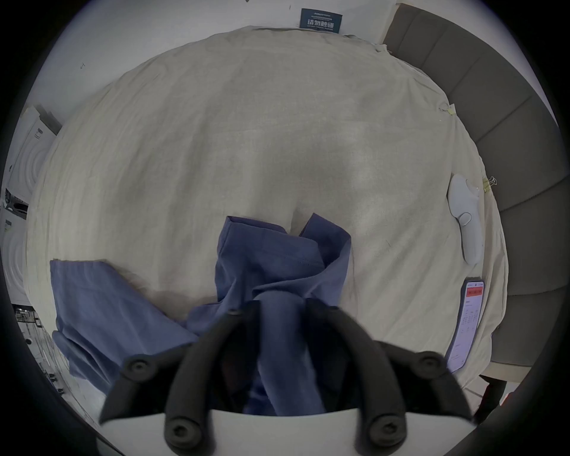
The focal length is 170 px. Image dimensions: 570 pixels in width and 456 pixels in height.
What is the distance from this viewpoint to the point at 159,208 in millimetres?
148

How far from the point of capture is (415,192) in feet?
0.52

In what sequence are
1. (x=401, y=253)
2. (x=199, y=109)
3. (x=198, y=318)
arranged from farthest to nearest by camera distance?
(x=199, y=109) → (x=401, y=253) → (x=198, y=318)

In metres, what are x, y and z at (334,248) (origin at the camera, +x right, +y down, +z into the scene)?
(0.042, 0.016, 0.137)

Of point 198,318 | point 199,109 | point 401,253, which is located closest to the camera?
point 198,318

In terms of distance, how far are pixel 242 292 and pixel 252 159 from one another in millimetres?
127

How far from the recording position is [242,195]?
15.4cm

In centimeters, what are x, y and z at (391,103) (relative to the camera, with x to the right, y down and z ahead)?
(17.6, -20.8, 19.1)

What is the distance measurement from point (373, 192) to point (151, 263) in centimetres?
24.2

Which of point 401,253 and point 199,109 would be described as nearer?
point 401,253

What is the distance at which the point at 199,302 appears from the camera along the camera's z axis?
0.13 m

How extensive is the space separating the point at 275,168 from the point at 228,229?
7.5cm

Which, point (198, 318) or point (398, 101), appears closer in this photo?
point (198, 318)

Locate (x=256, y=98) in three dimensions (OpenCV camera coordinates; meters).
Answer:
(-0.039, -0.176, 0.182)

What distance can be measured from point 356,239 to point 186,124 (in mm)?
247

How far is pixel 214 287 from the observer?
13.8 centimetres

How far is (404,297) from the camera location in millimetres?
140

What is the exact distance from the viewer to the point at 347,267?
0.437 ft

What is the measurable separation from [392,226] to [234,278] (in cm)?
15.9

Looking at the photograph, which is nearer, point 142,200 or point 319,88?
point 142,200

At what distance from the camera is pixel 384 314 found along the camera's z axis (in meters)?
0.14

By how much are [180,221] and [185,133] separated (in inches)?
4.63

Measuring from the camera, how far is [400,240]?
0.15 metres
